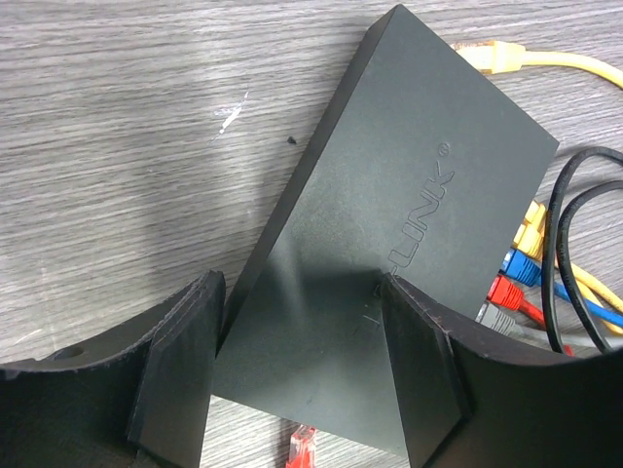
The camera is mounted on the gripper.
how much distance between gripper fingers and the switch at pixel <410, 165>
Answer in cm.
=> The switch at pixel <410, 165> lies roughly 6.2 cm from the fingertips.
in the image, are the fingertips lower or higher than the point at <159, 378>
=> The fingertips are higher in the image.
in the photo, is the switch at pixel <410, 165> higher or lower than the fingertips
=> In the photo, the switch at pixel <410, 165> appears higher than the fingertips.
